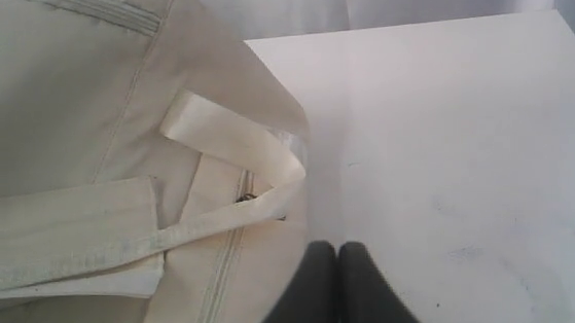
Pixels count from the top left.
* **fingertips to the zipper @ x=124, y=14:** 31.2 cm
* **fingertips to the bag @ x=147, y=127:** 29.9 cm
* **fingertips to the pale webbing strap:** 27.7 cm
